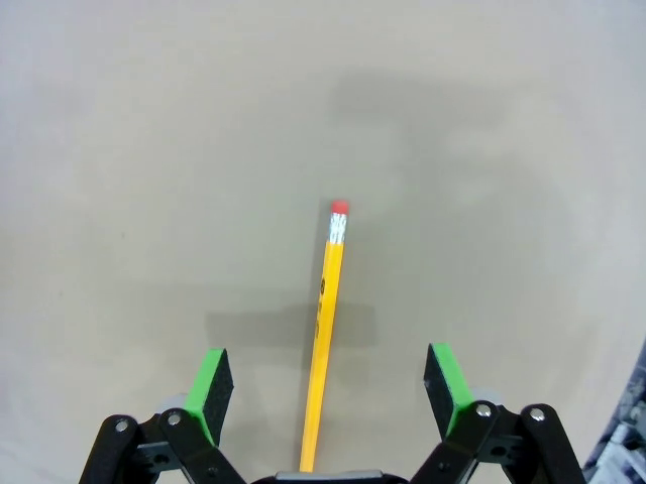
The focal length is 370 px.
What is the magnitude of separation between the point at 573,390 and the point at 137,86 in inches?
12.09

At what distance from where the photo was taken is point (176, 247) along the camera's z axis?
0.17 metres

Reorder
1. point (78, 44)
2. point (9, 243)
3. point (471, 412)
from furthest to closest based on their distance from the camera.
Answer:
point (9, 243) > point (78, 44) > point (471, 412)

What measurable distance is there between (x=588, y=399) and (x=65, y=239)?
34.4 centimetres

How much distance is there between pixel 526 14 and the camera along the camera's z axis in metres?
0.13

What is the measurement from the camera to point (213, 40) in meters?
0.14

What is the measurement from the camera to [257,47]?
14.1cm

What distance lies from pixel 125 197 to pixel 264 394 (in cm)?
12.4

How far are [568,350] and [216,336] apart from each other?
20.3 cm

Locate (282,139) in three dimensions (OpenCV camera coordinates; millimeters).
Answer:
(-18, -49, 152)

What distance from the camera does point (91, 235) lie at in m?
0.16

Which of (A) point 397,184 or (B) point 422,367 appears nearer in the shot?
(A) point 397,184

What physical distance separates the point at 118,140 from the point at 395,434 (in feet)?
0.71

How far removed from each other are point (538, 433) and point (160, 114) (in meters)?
0.19

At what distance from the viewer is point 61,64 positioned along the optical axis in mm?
138

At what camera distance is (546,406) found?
89 millimetres

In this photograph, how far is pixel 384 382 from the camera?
18.4cm

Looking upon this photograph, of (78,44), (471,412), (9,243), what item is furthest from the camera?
(9,243)

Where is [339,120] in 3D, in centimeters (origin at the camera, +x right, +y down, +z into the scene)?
(0.7, -5.7, 15.0)

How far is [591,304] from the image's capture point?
17.5 centimetres

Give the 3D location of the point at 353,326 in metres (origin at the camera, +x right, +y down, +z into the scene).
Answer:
(0.014, 0.035, 0.175)

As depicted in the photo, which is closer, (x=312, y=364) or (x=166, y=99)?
(x=166, y=99)

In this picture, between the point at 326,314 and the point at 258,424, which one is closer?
the point at 326,314
